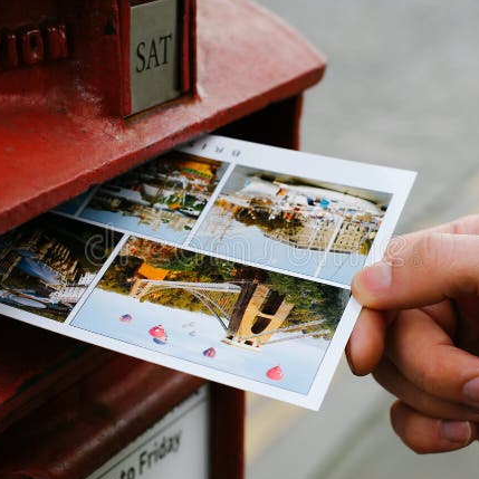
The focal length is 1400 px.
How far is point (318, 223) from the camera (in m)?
0.426
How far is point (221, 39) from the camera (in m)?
0.472
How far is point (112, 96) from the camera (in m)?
0.390
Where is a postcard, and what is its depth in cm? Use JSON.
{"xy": [199, 262], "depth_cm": 41.1}
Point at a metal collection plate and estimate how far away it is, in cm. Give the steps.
Location: (154, 53)
Endpoints: (150, 107), (157, 0)
Size in pixels = sqrt((157 - 150)^2 + (107 - 0)^2) = 107 px
Physical size: about 3.1 cm
Depth = focal length * physical size / size in pixels = 1400 * 3.1 / 107 = 40.6 cm
